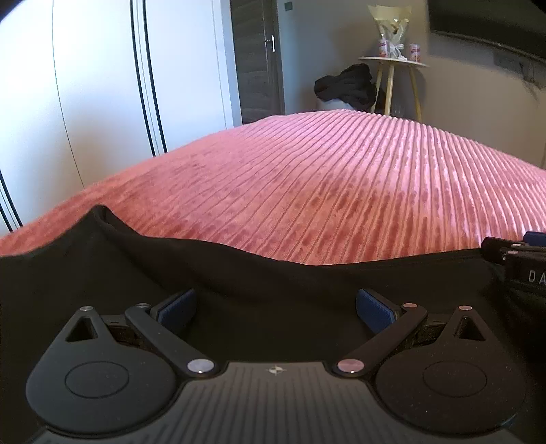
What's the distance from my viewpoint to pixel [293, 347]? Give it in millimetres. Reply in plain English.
Its depth is about 125 mm.
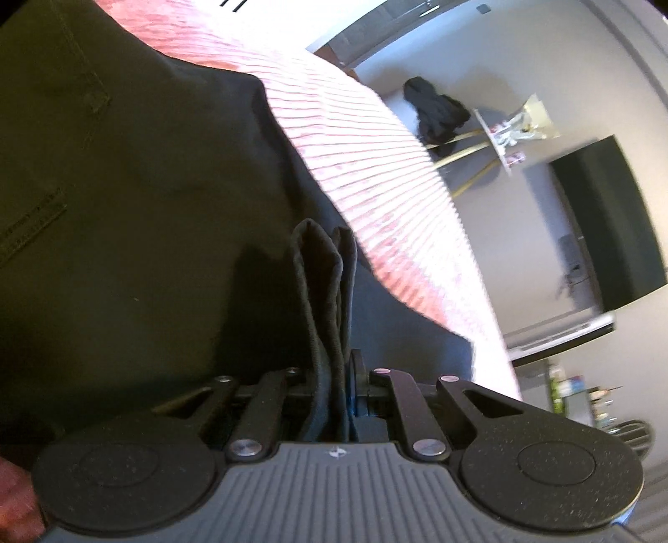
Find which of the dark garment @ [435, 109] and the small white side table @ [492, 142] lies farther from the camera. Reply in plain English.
The dark garment is the more distant one.
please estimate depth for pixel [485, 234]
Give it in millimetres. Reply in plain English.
Pixel [485, 234] sits about 1924 mm away.
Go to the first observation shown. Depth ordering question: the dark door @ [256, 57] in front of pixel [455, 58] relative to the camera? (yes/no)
no
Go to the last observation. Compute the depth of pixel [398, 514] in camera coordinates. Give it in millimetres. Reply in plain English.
44 mm.
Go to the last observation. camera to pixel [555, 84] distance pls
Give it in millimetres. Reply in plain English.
It's 1472 mm away.
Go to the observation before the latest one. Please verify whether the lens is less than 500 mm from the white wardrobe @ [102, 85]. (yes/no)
no
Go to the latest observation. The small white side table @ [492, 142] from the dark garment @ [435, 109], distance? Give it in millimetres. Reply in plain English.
Somewhere around 497 mm.
